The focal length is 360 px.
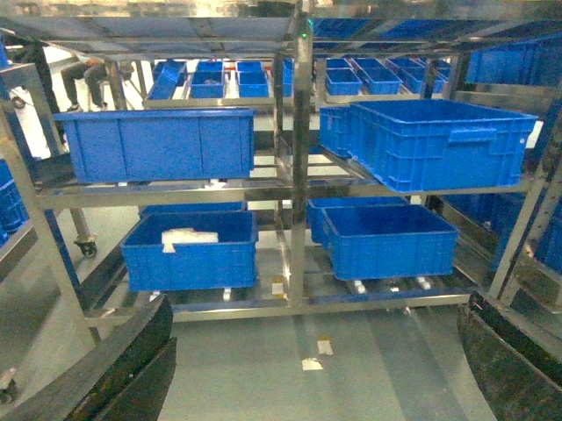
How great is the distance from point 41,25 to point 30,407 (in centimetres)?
99.4

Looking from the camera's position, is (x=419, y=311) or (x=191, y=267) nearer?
(x=191, y=267)

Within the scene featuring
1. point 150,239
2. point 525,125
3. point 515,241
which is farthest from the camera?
point 150,239

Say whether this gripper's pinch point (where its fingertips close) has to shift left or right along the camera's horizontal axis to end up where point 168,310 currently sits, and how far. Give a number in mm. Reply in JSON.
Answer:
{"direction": "left", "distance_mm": 43}

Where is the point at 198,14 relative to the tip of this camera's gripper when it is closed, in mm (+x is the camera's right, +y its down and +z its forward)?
(-192, -439, 614)

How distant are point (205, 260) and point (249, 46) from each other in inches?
27.39

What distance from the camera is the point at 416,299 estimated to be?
1.14m

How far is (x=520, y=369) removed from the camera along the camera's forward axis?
80mm

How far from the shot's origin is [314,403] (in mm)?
1106

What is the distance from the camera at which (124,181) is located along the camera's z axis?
90.8 centimetres

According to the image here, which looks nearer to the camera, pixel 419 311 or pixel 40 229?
pixel 40 229

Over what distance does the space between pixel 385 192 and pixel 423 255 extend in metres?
0.41

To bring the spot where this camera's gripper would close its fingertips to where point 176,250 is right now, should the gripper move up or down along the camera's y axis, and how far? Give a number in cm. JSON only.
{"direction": "down", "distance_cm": 7.4}

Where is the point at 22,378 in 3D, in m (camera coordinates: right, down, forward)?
(-0.894, 0.534, 1.183)

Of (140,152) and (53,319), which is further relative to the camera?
(53,319)

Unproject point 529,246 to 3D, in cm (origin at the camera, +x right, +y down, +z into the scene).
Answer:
(76.9, 8.8, 113.0)

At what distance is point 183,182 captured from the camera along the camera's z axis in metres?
0.94

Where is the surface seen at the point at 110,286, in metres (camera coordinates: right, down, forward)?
(-0.623, 0.233, 1.228)

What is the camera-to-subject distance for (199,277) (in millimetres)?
1155

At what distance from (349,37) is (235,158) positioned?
0.47m

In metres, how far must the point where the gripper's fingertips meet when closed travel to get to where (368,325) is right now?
1.38

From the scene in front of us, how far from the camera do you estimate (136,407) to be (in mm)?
82

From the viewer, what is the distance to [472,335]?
3.84 inches

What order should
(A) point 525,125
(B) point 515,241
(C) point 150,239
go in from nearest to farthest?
(A) point 525,125, (B) point 515,241, (C) point 150,239

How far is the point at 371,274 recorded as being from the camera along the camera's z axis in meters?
1.22

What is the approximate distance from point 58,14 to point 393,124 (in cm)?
72.3

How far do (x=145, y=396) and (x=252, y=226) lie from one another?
1.17 metres
